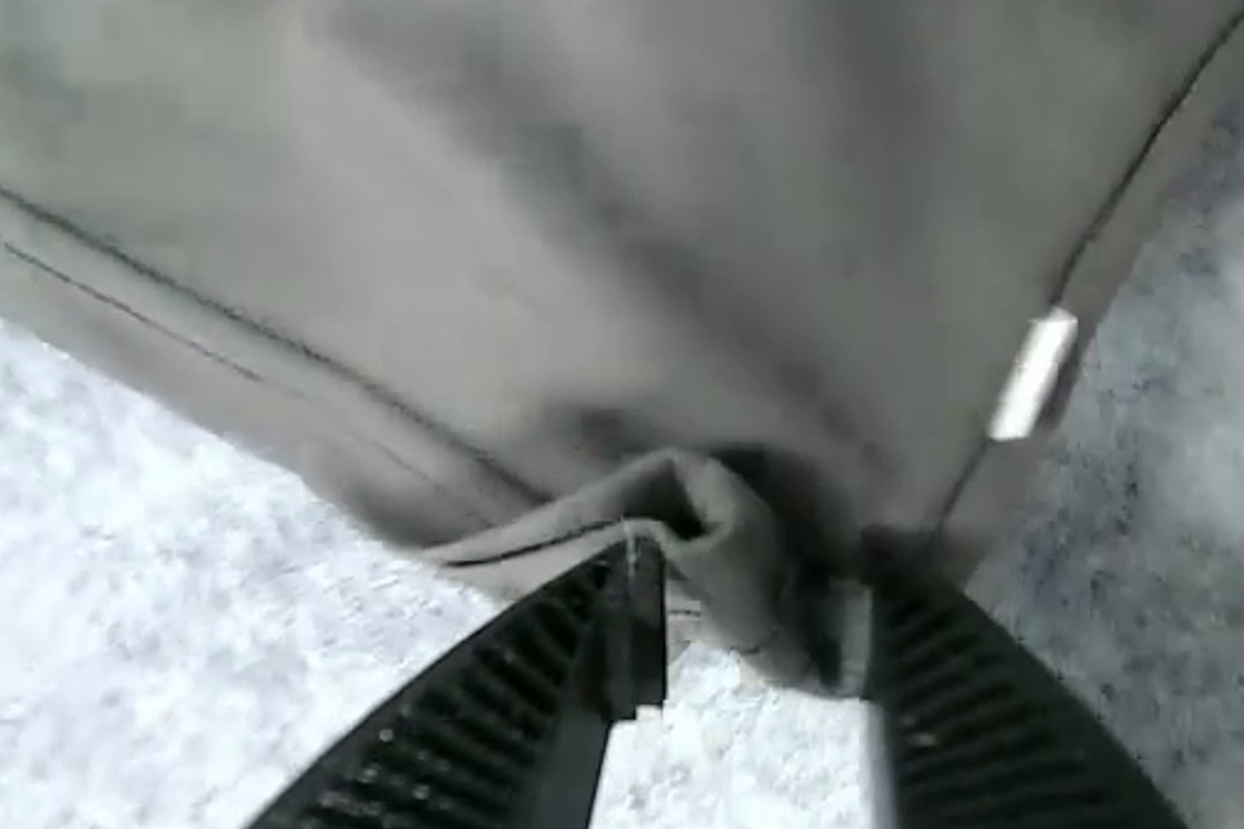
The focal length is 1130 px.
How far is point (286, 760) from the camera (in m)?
0.197
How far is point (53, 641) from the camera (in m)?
0.198
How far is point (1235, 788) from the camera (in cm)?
17.0
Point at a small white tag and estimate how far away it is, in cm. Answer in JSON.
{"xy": [1034, 373], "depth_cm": 14.8}
